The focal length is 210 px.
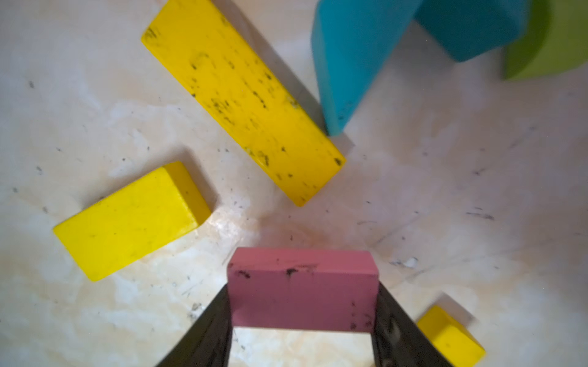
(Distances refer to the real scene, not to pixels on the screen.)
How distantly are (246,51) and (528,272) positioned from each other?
0.627 ft

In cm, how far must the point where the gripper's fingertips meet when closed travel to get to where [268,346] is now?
5.5

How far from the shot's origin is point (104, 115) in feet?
0.318

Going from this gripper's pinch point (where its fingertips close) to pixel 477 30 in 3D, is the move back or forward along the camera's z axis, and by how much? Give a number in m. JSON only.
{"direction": "back", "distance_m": 0.017}

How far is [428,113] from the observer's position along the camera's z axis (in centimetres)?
10.3

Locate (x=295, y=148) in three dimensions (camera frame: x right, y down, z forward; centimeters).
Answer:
(0.0, -1.3, 9.0)

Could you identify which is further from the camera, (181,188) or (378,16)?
(181,188)

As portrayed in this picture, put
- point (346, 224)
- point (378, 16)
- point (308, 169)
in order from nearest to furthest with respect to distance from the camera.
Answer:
1. point (378, 16)
2. point (308, 169)
3. point (346, 224)

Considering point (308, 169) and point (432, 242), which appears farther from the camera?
point (432, 242)

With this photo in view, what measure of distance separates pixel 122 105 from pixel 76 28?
1.34 inches

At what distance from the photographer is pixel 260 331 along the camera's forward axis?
0.403 ft

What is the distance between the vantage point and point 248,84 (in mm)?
84

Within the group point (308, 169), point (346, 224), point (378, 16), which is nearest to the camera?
point (378, 16)

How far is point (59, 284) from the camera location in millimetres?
113

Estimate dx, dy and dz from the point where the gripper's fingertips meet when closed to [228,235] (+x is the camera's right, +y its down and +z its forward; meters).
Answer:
(-0.036, -0.024, 0.016)

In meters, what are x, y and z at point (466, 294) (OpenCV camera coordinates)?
(0.103, 0.064, 0.124)

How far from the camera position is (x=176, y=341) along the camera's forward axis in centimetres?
12.2

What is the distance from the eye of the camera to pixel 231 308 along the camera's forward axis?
0.281ft

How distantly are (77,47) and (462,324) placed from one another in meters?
0.247

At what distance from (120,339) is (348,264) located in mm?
141

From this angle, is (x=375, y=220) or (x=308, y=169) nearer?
(x=308, y=169)

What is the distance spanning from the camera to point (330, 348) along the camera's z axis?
12.7 cm

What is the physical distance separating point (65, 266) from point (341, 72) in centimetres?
16.5

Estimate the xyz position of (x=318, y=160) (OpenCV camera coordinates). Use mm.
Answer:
(11, -9, 91)

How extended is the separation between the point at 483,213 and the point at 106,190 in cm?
20.0

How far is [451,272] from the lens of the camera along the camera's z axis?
0.395 feet

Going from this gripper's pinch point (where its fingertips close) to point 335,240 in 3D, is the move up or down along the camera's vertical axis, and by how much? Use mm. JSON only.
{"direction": "up", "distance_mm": 20}
